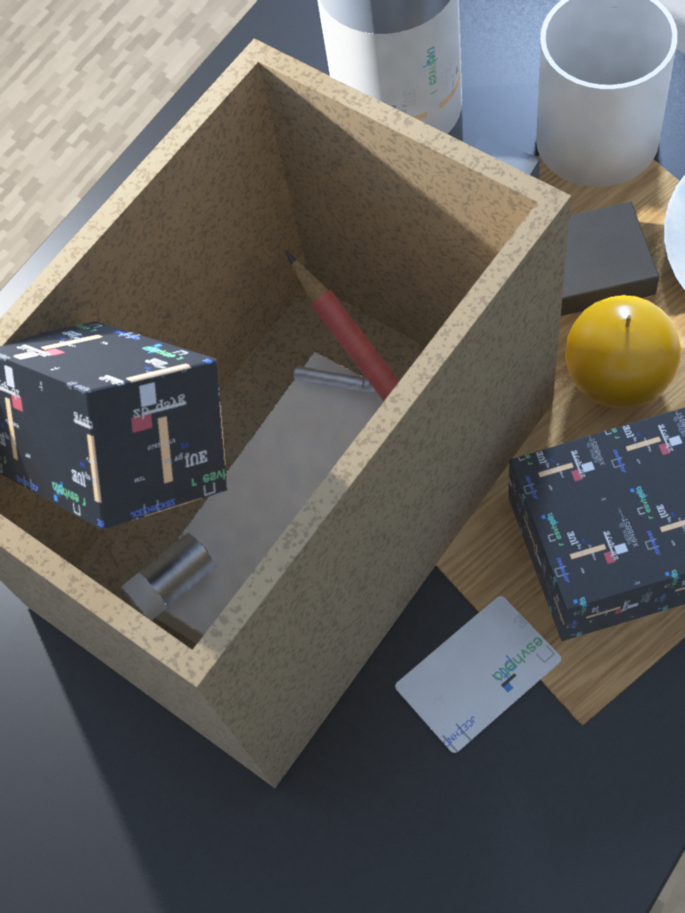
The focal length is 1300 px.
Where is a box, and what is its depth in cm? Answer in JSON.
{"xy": [110, 423], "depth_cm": 56.6}
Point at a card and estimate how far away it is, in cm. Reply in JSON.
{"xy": [477, 673], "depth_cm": 76.6}
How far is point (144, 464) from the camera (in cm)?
58.2
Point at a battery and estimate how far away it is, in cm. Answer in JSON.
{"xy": [169, 576], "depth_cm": 73.5}
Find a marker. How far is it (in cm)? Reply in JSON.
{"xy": [346, 332], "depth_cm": 77.2}
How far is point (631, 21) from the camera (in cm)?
86.9
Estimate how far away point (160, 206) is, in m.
0.692
